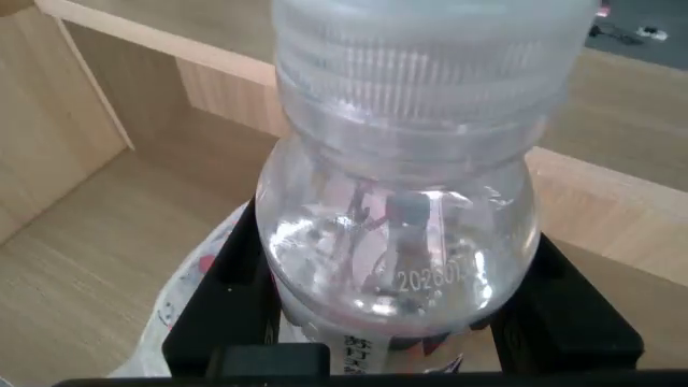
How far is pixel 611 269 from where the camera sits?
504 millimetres

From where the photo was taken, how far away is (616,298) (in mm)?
477

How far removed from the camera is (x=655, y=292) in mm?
485

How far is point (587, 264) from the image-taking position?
50.7cm

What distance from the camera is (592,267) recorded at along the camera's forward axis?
50.5 centimetres
